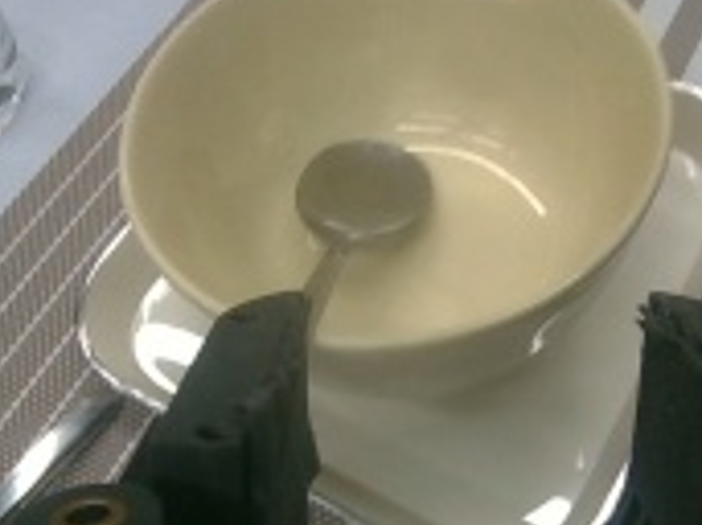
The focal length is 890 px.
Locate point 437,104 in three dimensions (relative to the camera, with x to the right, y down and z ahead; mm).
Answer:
(25, -44, 253)

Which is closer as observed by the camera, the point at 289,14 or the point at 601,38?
the point at 601,38

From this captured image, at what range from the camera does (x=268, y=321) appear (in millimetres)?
100

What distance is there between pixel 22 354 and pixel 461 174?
0.136m

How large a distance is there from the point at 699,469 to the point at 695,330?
1.5cm

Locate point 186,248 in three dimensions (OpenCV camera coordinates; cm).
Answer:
(-3.6, -0.3, 20.2)

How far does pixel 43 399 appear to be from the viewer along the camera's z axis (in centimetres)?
25.2

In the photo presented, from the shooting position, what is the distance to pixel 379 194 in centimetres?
23.6

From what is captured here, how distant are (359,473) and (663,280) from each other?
0.097 meters

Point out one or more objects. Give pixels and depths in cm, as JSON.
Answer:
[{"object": "metal spoon", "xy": [359, 190], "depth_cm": 23.8}, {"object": "small square plate", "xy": [511, 473], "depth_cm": 21.5}]

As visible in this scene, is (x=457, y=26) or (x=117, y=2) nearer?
(x=457, y=26)

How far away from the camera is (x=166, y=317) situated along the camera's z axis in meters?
0.257

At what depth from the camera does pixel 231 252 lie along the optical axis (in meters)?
0.225

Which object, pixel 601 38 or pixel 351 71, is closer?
pixel 601 38

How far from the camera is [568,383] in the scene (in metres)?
0.226

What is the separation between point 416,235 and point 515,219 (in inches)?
1.07

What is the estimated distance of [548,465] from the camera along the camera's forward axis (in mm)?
215

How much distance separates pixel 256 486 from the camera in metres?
0.076
